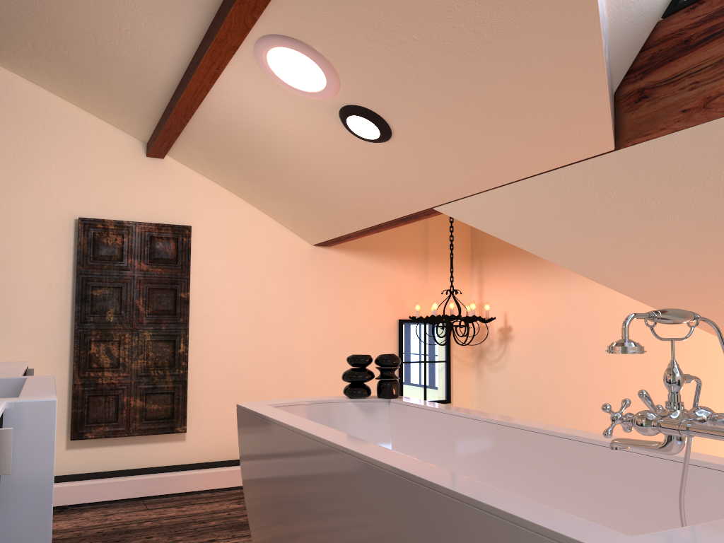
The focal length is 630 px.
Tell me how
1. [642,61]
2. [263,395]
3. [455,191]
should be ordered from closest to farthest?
1. [642,61]
2. [455,191]
3. [263,395]

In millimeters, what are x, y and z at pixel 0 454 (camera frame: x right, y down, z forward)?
(-493, 216, 854)

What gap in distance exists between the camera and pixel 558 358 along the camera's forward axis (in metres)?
4.06

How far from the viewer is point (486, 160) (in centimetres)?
242

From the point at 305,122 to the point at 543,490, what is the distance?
1.82m

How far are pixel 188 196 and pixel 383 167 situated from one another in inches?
64.8

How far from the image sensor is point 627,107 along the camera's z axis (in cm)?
200

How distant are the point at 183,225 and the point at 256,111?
129 cm

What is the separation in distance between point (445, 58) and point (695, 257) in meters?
1.04

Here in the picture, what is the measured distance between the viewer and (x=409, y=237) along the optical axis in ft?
15.4

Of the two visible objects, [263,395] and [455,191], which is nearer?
[455,191]

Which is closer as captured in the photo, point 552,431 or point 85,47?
point 552,431

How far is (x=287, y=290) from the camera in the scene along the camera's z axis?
4236 millimetres

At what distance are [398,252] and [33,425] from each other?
12.2 feet

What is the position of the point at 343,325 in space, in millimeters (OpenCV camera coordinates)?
(-127, 204, 4411)

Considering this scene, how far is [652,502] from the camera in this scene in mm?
1652

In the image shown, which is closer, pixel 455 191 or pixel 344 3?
pixel 344 3

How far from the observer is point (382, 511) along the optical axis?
1.51 meters

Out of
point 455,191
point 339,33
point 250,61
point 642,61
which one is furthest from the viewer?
point 455,191

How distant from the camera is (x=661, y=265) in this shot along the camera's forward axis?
7.14ft

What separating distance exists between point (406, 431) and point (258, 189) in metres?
1.86

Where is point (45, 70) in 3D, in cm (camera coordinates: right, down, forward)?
(-172, -123, 341)

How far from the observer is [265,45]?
2358 millimetres
